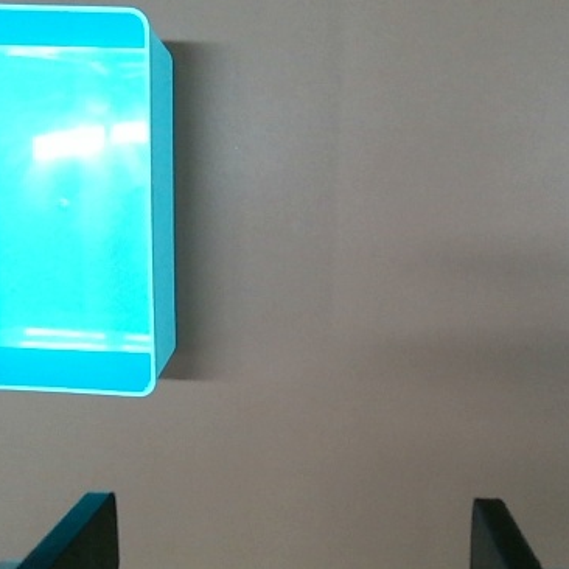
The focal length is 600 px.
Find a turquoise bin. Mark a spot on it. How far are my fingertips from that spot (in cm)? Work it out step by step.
Where the fingertips would meet: at (295, 532), depth ≈ 16.4 cm
Turquoise bin: at (14, 120), depth ≈ 58.7 cm
Forward = object depth − fingertip depth = 58.7 − 16.4 = 42.3 cm
Right of the fingertips ≈ -30.2 cm
Down from the fingertips ≈ -24.3 cm
Straight-line distance = √(forward² + right² + down²) = √(42.3² + (-30.2)² + (-24.3)²) = 57.4 cm
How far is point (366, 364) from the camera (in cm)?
62.7
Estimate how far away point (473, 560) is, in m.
0.149
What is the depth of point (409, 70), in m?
0.570
